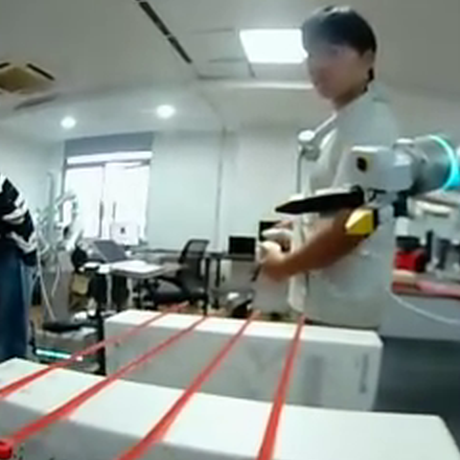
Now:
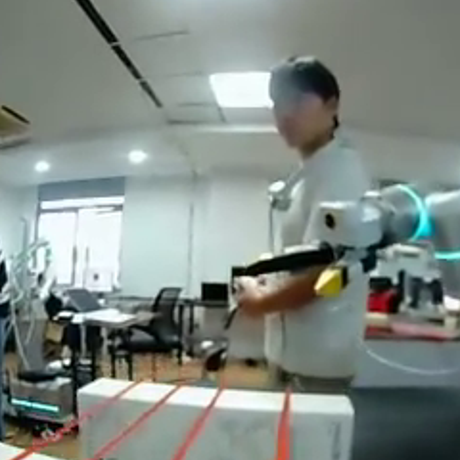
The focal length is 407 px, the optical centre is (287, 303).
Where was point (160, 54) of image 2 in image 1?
[188, 11]
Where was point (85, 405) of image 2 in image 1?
[111, 332]
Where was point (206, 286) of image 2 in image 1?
[233, 239]
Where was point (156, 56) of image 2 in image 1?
[184, 13]
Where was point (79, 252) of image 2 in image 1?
[106, 207]
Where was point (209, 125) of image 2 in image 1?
[239, 81]
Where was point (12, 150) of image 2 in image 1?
[38, 107]
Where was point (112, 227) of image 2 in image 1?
[139, 181]
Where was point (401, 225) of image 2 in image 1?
[432, 173]
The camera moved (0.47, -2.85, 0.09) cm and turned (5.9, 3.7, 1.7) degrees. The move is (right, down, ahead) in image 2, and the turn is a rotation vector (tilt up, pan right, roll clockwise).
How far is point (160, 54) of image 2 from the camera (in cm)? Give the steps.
In image 1: (188, 11)
Lens distortion: too large to triangulate
Depth by eye: about 242.4 cm
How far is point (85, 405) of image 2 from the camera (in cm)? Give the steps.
In image 1: (111, 332)
Lens distortion: too large to triangulate
Depth by eye: about 37.1 cm
